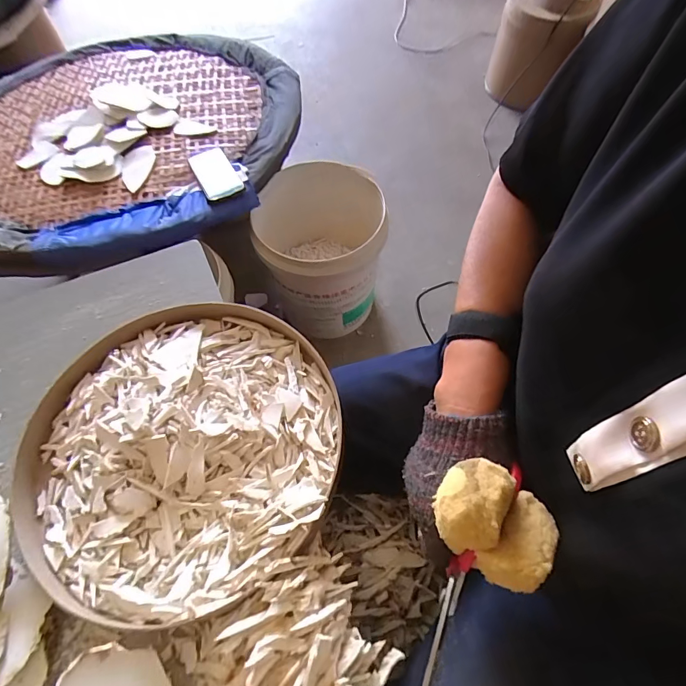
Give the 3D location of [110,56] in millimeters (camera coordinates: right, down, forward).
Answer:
(-651, -802, 1135)

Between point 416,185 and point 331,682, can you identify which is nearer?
point 331,682

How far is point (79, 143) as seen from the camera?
891mm

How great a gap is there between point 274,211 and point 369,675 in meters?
0.876

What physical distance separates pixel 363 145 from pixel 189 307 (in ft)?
3.756

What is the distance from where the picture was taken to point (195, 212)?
776mm

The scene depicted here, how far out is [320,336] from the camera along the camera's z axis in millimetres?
1050

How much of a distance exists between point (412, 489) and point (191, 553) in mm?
202

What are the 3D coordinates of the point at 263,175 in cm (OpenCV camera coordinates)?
(-15.9, -33.8, 81.6)

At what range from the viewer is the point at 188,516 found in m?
0.371

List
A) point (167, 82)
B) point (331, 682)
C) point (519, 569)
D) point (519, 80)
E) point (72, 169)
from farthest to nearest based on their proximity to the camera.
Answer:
point (519, 80), point (167, 82), point (72, 169), point (331, 682), point (519, 569)

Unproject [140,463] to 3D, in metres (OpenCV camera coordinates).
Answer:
(-0.193, 0.115, 0.387)

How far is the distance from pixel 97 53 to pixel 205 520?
1356 mm

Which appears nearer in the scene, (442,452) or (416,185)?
(442,452)

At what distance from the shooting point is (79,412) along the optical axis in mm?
422

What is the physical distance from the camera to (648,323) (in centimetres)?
18.8

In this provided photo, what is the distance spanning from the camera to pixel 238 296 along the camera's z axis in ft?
3.613

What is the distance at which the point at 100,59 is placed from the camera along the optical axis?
1135 mm

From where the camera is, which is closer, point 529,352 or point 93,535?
point 529,352

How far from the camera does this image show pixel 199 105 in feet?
3.138

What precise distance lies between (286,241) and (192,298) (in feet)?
1.786

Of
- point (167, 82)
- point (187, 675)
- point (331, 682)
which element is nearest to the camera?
point (331, 682)

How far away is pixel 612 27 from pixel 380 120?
1.304 meters
